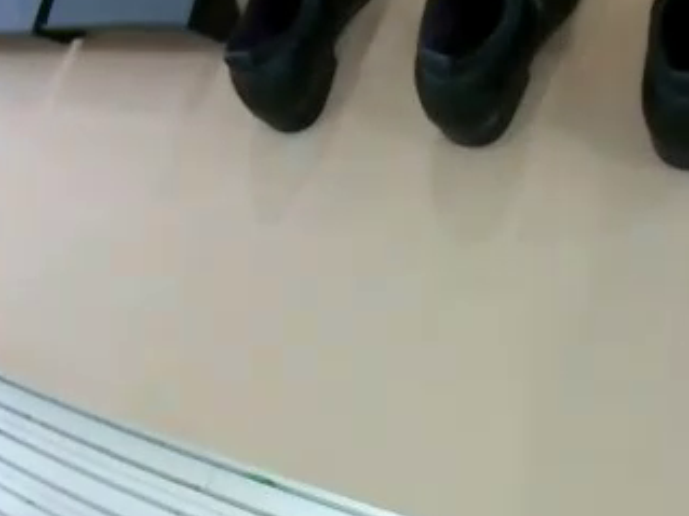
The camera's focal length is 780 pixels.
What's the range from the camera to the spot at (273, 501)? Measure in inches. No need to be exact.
28 inches.
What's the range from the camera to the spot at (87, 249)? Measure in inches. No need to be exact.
29 inches.
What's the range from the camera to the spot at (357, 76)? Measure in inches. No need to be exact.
27 inches.
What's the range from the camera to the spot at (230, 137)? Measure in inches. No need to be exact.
28 inches.
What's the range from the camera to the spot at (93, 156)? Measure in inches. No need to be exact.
31 inches.
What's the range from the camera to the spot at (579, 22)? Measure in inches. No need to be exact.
24 inches.
